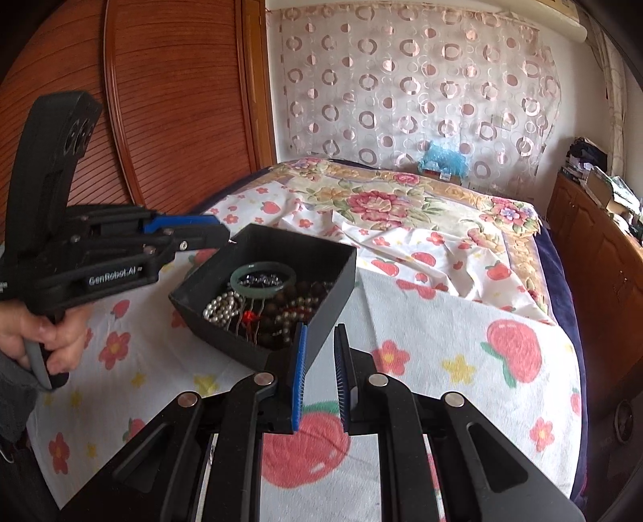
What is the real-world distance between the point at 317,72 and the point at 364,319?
2.12 m

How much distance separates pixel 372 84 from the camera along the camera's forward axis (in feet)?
4.78

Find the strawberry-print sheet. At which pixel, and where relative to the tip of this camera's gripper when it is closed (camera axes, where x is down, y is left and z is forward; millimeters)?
(434,333), offset (23, -107, 83)

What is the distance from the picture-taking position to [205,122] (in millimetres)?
872

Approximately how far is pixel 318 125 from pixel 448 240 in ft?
5.40

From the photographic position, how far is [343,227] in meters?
0.81

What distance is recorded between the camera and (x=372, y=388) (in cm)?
7.3

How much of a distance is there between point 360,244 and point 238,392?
27.99 inches

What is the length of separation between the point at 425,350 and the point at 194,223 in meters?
0.22

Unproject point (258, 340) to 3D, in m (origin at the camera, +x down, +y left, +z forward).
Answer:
(0.060, 0.054, 0.203)

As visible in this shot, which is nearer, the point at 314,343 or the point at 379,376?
the point at 379,376

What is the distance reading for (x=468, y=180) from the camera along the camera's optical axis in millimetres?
1569

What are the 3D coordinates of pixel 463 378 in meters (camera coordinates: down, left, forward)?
(0.093, -0.124, 0.173)

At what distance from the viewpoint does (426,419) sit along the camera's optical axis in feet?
0.20

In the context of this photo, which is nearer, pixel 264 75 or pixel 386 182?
pixel 386 182

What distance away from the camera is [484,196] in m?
1.01

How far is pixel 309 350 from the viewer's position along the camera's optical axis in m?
0.18

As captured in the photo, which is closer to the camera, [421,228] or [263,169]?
[421,228]
